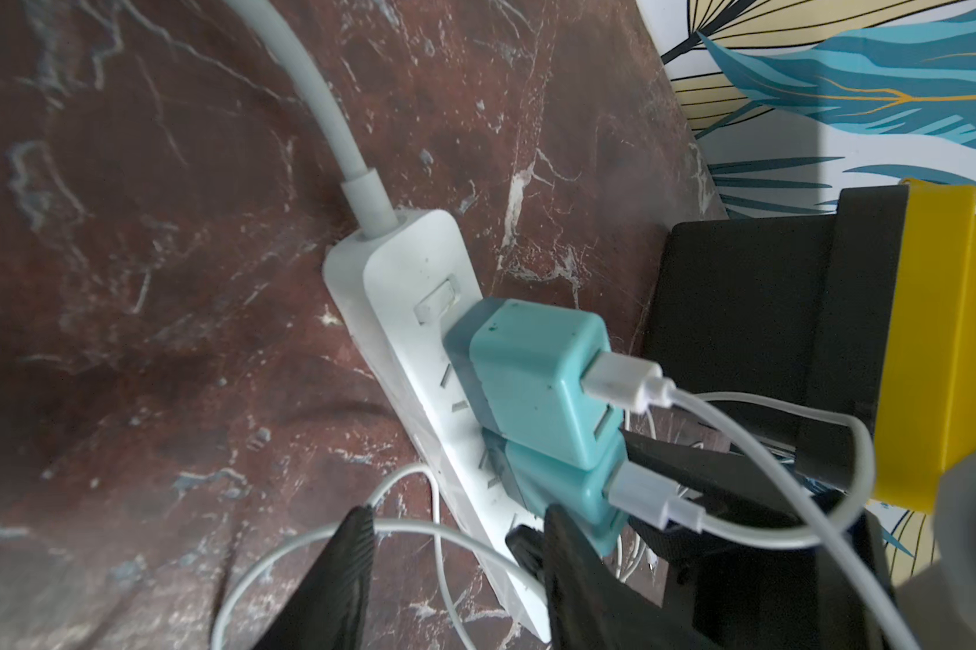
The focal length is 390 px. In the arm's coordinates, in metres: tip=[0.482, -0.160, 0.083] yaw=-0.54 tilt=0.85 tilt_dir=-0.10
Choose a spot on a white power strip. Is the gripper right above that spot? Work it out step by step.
White power strip: pixel (400, 281)
Where the gripper would land: (335, 439)
Error right in the picture ≈ 0.010 m
Error up in the picture ≈ 0.053 m
Picture right, in the arm's axes = (cos(yaw), sin(yaw)) = (cos(-0.54), sin(-0.54)) = (0.858, -0.514)
Picture up, in the arm's axes = (-sin(yaw), cos(yaw)) = (0.514, 0.858)
Move = error right · picture right + error up · picture up = 0.010 · (0.858, -0.514) + 0.053 · (0.514, 0.858) = (0.036, 0.040) m
Goal = tip + move = (0.482, -0.160) + (0.036, 0.040) = (0.518, -0.120) m
Distance to move = √(0.036² + 0.040²) = 0.054 m
Lined up (within 0.02 m)? 0.054 ≥ 0.02, so no
